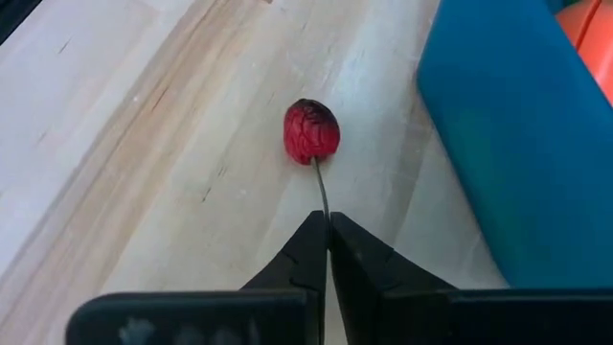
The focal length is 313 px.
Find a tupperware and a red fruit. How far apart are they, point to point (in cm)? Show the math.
Tupperware: at (499, 144), depth ≈ 9.3 cm
Red fruit: at (311, 129), depth ≈ 11.2 cm
Difference across the image ≈ 5.6 cm
Depth difference = 11.2 - 9.3 = 1.9 cm
Total distance = √(difference across the image² + depth difference²) = √(5.6² + 1.9²) = 5.9 cm
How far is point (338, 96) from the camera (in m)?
0.132
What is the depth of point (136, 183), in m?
0.118
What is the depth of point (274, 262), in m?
0.069
